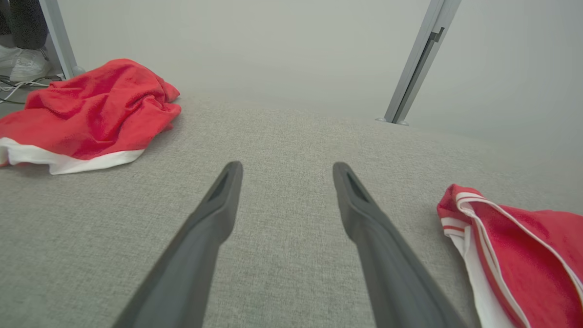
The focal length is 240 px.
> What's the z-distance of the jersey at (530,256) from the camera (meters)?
0.18
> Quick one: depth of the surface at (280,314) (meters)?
0.16
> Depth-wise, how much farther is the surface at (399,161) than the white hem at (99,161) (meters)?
0.07
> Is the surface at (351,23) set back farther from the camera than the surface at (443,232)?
yes
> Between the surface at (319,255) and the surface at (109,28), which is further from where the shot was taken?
surface at (109,28)
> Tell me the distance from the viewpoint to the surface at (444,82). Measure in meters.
0.62
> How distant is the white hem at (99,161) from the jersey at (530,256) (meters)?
0.39
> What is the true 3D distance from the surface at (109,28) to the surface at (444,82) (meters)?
0.94
